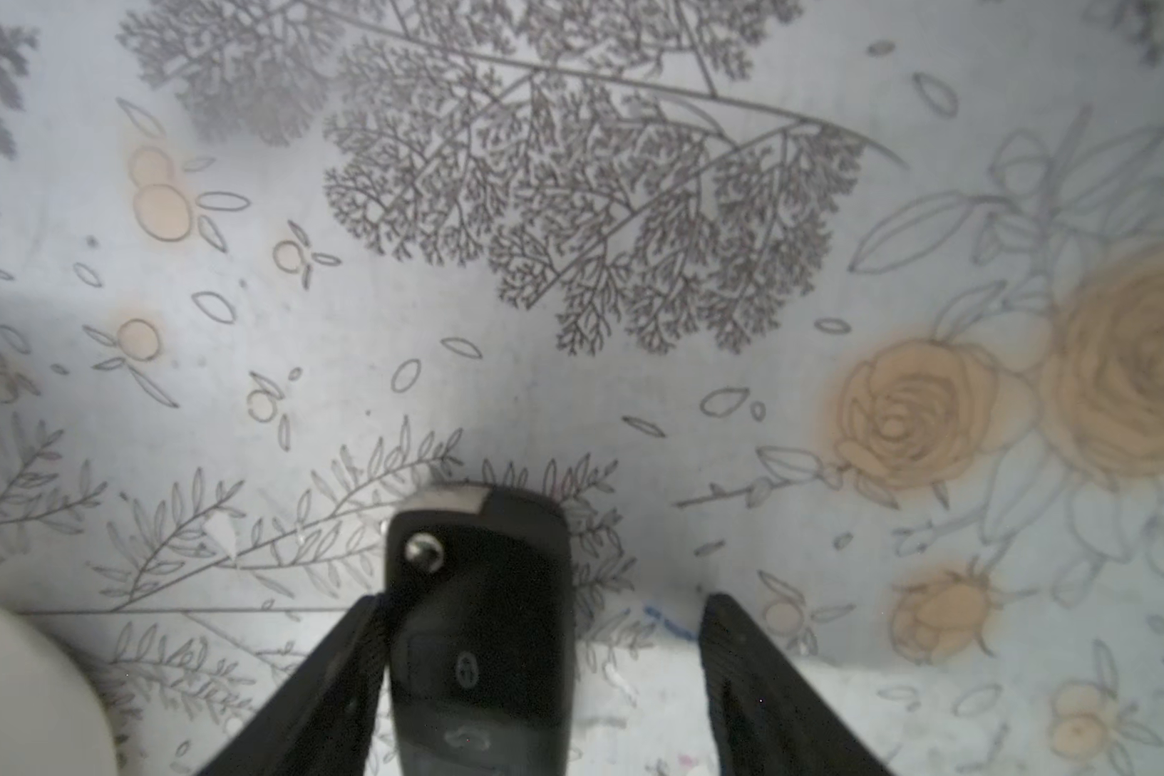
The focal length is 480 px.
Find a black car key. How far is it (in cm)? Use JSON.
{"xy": [475, 560], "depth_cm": 8.4}
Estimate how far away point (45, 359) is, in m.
0.096
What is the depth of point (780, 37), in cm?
7.7
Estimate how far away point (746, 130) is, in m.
0.080
